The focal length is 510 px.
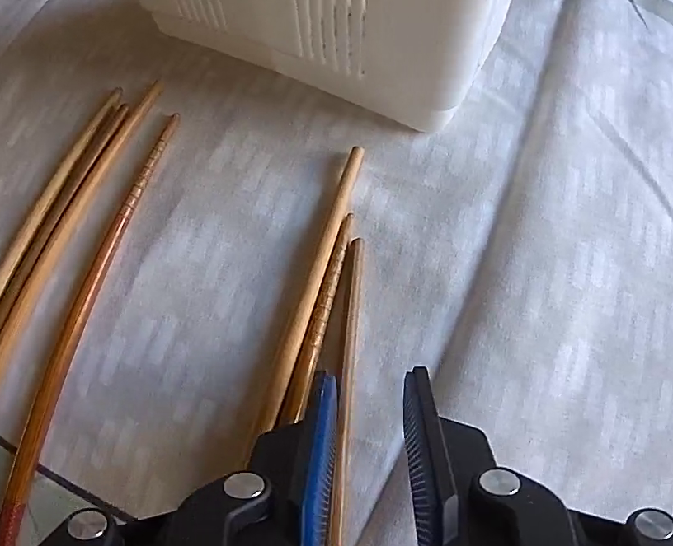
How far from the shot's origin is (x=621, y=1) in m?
0.192

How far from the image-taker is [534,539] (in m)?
0.061

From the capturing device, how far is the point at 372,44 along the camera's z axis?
5.35 inches

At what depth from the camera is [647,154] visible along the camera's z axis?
164 mm

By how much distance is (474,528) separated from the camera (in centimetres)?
7.1

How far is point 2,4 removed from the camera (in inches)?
8.33

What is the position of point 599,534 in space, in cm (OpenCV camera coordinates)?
(4.3, 4.4, 6.8)

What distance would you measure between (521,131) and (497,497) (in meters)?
0.136

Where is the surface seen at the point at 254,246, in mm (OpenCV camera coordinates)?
(-26, -8, 157)

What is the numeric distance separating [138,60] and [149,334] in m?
0.115

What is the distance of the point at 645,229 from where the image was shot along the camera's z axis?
0.508 feet

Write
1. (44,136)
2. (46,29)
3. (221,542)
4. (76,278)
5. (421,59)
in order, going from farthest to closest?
1. (46,29)
2. (44,136)
3. (76,278)
4. (421,59)
5. (221,542)

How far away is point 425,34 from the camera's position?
12.2 centimetres

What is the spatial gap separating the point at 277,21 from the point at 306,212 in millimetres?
63

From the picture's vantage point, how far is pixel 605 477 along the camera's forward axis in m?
0.129

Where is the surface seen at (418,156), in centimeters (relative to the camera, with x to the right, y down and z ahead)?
(2.7, -3.9, 16.6)

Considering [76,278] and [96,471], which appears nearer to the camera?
[96,471]

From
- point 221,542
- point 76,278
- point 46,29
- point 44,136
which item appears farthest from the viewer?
point 46,29

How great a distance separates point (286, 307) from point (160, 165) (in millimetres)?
69

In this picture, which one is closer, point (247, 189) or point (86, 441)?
point (86, 441)

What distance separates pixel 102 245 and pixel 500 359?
0.428ft

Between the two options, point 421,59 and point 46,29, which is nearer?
point 421,59

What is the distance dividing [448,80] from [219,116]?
0.083 metres
